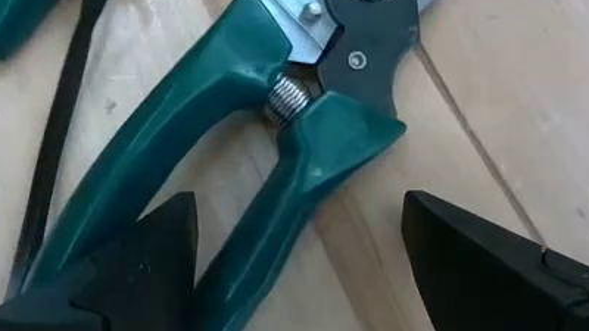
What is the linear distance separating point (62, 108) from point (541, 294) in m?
0.113

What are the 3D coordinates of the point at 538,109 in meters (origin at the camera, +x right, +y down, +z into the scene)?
(0.060, -0.014, 0.121)

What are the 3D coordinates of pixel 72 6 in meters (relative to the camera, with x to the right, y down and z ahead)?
(-0.064, -0.045, 0.131)

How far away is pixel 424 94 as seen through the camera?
12.3 cm

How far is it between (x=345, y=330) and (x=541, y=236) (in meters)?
0.050

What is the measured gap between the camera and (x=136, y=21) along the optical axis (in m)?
0.129

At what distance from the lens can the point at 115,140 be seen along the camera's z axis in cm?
9.7

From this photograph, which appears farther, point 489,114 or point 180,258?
point 489,114

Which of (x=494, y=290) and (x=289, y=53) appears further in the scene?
(x=289, y=53)

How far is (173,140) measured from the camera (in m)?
0.100

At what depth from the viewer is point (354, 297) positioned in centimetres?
11.3

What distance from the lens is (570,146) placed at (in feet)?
0.391

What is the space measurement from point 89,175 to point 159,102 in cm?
2.1

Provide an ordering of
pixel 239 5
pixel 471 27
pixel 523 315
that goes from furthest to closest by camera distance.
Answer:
pixel 471 27 > pixel 239 5 > pixel 523 315

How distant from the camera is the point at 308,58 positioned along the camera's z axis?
0.112 metres

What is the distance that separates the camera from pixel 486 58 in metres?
0.125

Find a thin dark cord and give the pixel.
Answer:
[62, 125]

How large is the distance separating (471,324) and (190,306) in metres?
0.053
